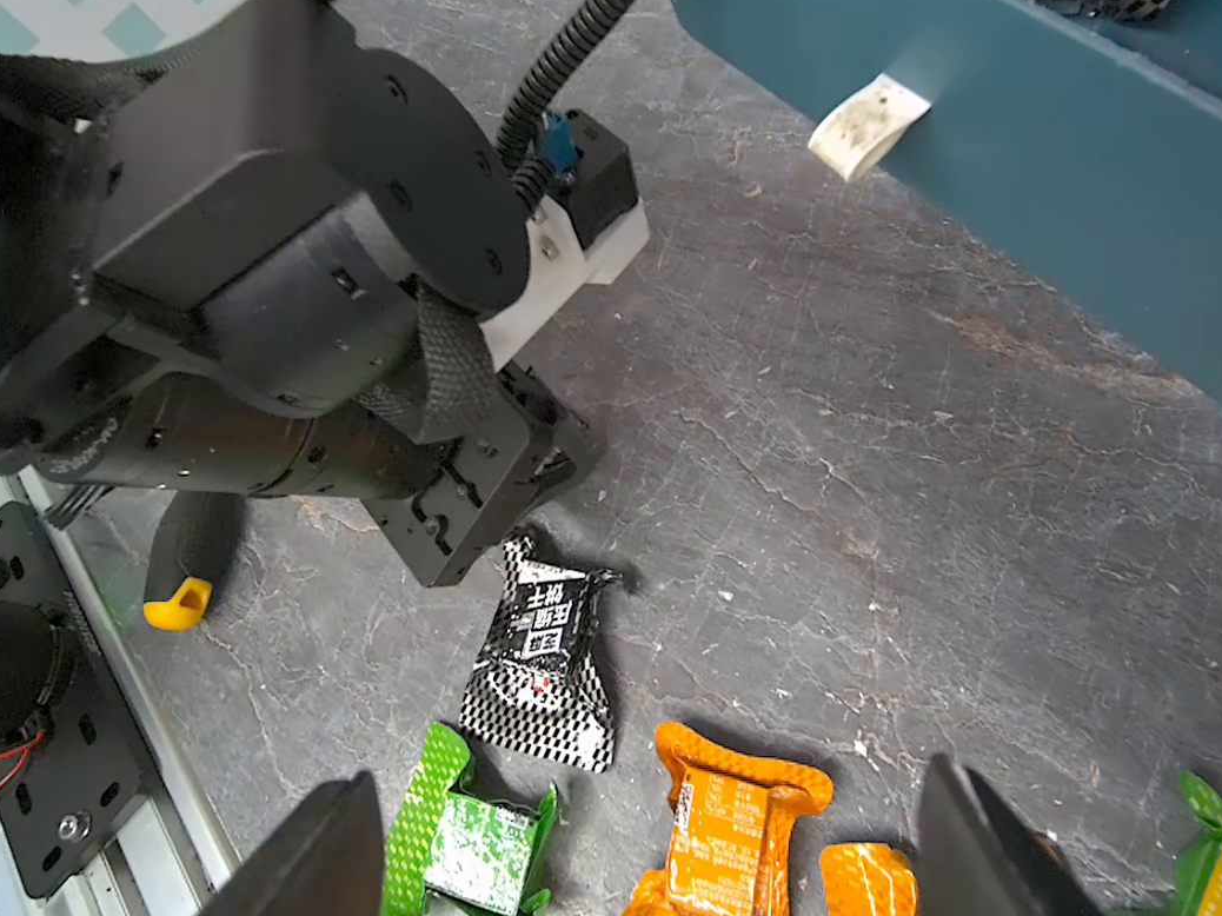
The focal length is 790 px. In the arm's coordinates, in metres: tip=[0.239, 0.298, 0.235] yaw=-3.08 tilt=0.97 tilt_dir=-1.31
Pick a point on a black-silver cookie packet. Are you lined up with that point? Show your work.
Black-silver cookie packet: at (538, 708)
Spot straight below the gripper: (810, 843)
Error right in the image ≈ -0.105 m
Error up in the image ≈ 0.046 m
Image right, in the arm's axes = (cos(yaw), sin(yaw)) = (cos(-3.08), sin(-3.08)) = (-0.998, -0.062)
Image up, in the arm's axes = (-sin(yaw), cos(yaw)) = (0.062, -0.998)
Move = error right × image right + error up × image up = -0.105 × (-0.998, -0.062) + 0.046 × (0.062, -0.998) = (0.108, -0.039) m
Target = tip + move = (0.239, 0.298) + (0.108, -0.039) = (0.347, 0.259) m
Length of the move = √(0.108² + (-0.039)²) = 0.115 m
Lined up (within 0.02 m)? 0.115 ≥ 0.02, so no
